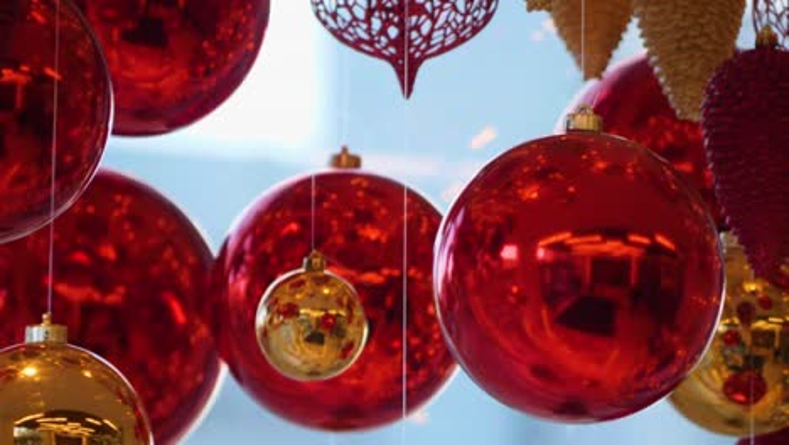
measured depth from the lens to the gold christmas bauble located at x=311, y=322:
2.23 m
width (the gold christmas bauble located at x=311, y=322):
0.09 m
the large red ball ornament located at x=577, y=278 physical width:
0.18 m
